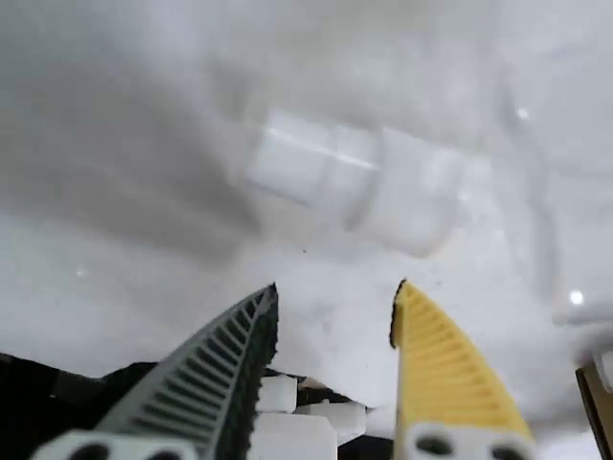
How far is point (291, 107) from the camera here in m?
0.092

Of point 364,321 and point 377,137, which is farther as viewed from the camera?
point 364,321

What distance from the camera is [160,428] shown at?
8.1 cm

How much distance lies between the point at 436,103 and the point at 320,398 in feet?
0.574

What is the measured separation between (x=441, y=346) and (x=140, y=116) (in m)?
0.086

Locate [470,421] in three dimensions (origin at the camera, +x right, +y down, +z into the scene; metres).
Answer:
(0.031, 0.036, 0.083)

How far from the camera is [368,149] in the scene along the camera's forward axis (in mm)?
100

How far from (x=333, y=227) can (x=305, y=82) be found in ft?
0.148

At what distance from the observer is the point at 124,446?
74 mm

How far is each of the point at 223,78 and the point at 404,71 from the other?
36mm

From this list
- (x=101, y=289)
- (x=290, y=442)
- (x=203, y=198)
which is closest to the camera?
(x=203, y=198)

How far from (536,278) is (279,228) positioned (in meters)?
0.084

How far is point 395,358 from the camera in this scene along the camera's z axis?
0.615 feet

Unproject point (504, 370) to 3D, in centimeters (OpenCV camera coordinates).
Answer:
(8.9, 6.2, 19.5)

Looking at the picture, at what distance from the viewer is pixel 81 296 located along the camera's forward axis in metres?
0.153

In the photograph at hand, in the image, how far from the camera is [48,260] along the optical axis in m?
0.136

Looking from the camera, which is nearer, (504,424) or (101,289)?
(504,424)

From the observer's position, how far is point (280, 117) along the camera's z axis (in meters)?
0.094

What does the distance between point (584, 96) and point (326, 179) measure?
5.7 centimetres

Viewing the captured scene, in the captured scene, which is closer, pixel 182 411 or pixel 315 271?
pixel 182 411

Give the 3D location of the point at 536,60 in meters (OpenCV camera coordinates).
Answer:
(0.044, -0.033, 0.083)

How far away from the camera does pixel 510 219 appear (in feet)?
0.387

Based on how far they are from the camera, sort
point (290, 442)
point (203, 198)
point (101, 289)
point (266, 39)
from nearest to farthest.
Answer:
point (266, 39), point (203, 198), point (101, 289), point (290, 442)
